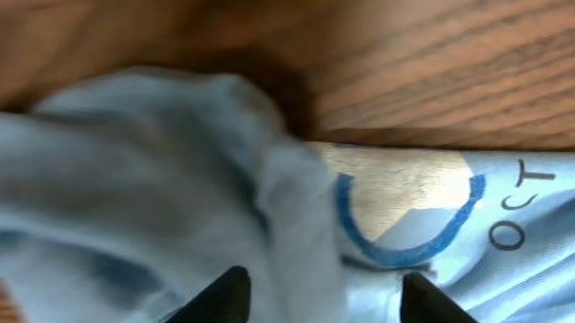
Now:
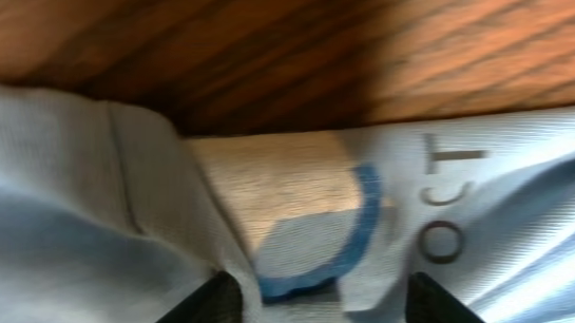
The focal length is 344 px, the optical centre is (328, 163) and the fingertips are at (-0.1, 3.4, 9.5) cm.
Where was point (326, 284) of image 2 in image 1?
[423, 259]
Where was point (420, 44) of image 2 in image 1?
[521, 101]
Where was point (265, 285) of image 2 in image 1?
[383, 255]
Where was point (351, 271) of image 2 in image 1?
[442, 252]
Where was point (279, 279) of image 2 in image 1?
[394, 251]
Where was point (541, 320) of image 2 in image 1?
[568, 302]
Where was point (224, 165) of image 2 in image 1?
[383, 167]
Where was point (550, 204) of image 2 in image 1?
out of view
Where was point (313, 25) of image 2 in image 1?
[460, 80]
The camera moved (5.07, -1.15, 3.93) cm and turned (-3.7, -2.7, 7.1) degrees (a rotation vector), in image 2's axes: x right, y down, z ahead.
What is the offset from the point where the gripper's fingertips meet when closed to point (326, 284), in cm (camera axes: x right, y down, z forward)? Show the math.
Match in image 1: (423, 259)
Lens distortion: small
With the camera's turn undone = (423, 259) rotated by (3.7, 2.7, -7.1) degrees = (449, 223)
Shift in x = 449 - 326 = 123 px
Pixels from centre = 449 - 328 = 121 px
Depth = (focal length * move right - pixels from centre * move ahead) / shift = (344 * 5.07 - 121 * 3.93) / 123 = (1744.08 - 475.53) / 123 = 1268.55 / 123 = 10.3 cm
Right of the camera = (x - centre x) * depth / focal length = (326 - 328) * 10.3 / 344 = -0.1 cm
Down from the camera = (y - centre y) * depth / focal length = (284 - 163) * 10.3 / 344 = 3.6 cm
Offset = (right, down, depth) - fingertips = (-0.1, 3.6, 10.3) - (-0.1, 3.4, 9.5) = (0.0, 0.2, 0.8) cm
Between the fingers? maybe
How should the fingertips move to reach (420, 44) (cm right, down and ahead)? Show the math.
Match in image 1: (521, 101)
Lens distortion: small
With the camera's turn undone = (521, 101) rotated by (3.7, 2.7, -7.1) degrees = (535, 50)
Shift in x = 535 - 420 = 115 px
Pixels from centre = 535 - 328 = 207 px
Depth = (focal length * move right - pixels from centre * move ahead) / shift = (344 * 5.07 - 207 * 3.93) / 115 = (1744.08 - 813.51) / 115 = 930.57 / 115 = 8.1 cm
Right of the camera = (x - centre x) * depth / focal length = (420 - 328) * 8.1 / 344 = 2.2 cm
Down from the camera = (y - centre y) * depth / focal length = (44 - 163) * 8.1 / 344 = -2.8 cm
Offset = (right, down, depth) - fingertips = (2.2, -2.8, 8.1) - (-0.1, 3.4, 9.5) = (2.3, -6.2, -1.4) cm
Between the fingers? no
